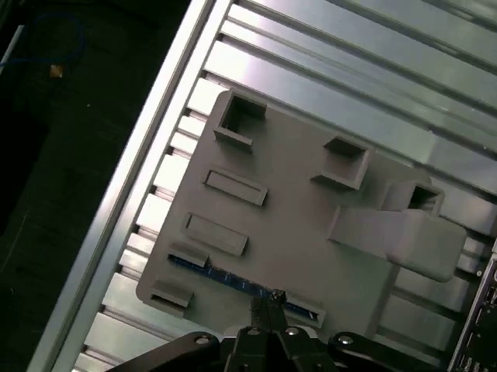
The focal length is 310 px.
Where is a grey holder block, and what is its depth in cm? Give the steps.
Location: (423, 243)
Opposite edges: (387, 260), (407, 209)
Apparent size = sqrt((407 - 387)**2 + (260 - 209)**2) = 55 px
Actual size ~ 2.7 cm
Distance from the camera = focal length * actual size / apparent size = 310 * 2.7 / 55 = 15.2 cm
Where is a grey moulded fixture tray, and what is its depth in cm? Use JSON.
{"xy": [289, 204], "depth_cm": 28.1}
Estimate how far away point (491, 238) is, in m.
0.294
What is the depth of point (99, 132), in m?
1.088
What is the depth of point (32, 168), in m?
1.076
